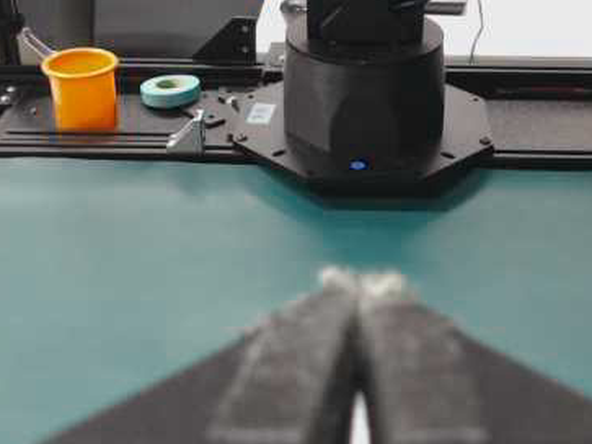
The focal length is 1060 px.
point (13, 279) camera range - 0.596 metres
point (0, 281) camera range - 0.595 metres
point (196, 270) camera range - 0.599 metres
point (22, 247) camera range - 0.625 metres
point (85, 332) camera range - 0.551 metres
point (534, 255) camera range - 0.602 metres
